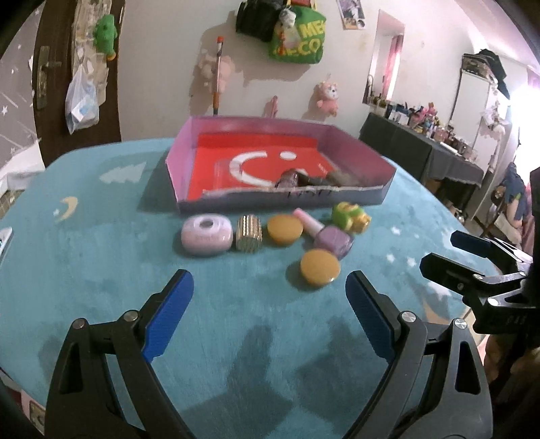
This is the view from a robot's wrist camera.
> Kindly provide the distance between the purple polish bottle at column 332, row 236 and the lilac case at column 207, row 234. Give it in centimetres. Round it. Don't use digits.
Thirteen centimetres
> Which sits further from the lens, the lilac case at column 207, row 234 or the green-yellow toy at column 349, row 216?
The green-yellow toy
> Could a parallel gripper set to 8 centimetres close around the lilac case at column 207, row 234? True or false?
True
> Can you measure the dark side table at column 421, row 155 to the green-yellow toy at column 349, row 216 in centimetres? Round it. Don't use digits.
One hundred fourteen centimetres
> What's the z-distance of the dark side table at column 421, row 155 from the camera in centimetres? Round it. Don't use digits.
Ninety-five centimetres
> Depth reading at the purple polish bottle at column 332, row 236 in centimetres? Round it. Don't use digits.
Twenty-one centimetres
